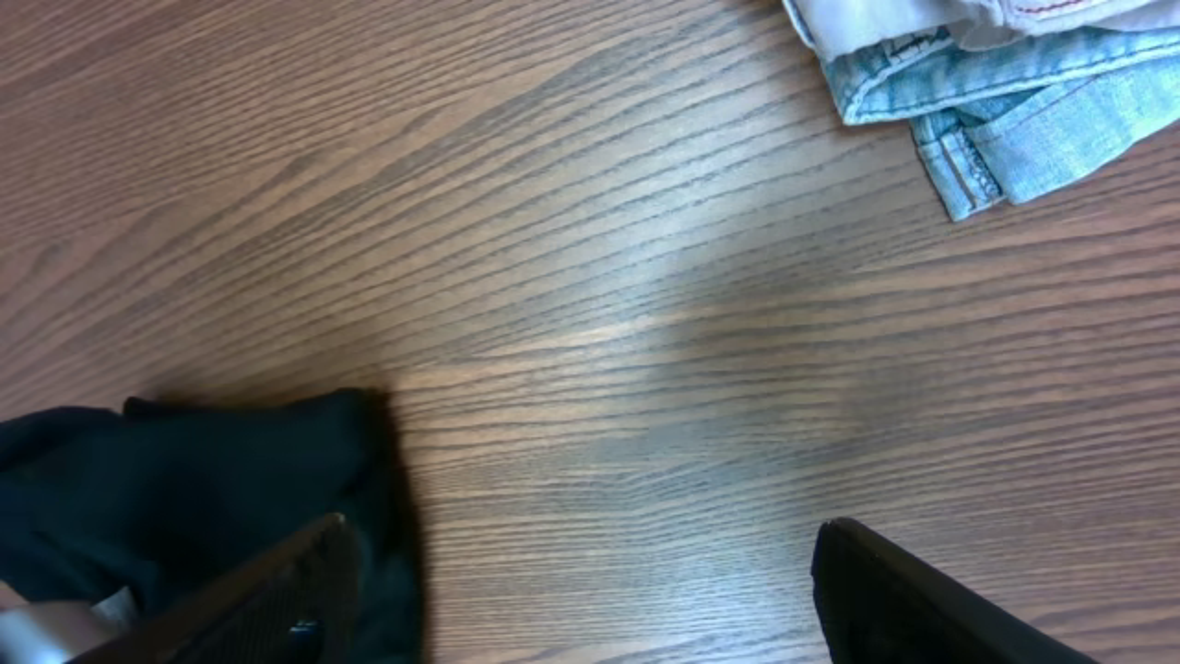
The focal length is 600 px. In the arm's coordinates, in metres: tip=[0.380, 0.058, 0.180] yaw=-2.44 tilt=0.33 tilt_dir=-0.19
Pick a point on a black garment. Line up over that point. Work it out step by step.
Black garment: at (153, 491)
Spot straight below the gripper: (672, 335)
Error right in the image ≈ -0.274 m
Error up in the image ≈ -0.095 m
Image right, in the arm's axes = (cos(yaw), sin(yaw)) = (cos(-2.44), sin(-2.44)) = (-0.764, -0.645)
Image up, in the arm's axes = (-sin(yaw), cos(yaw)) = (0.645, -0.764)
Move = error right × image right + error up × image up = -0.274 × (-0.764, -0.645) + (-0.095) × (0.645, -0.764) = (0.148, 0.249) m
Target = tip + move = (0.380, 0.058) + (0.148, 0.249) = (0.528, 0.307) m
Length of the move = √(0.148² + 0.249²) = 0.290 m
Lined up to begin with (within 0.02 m)? 0.290 ≥ 0.02, so no
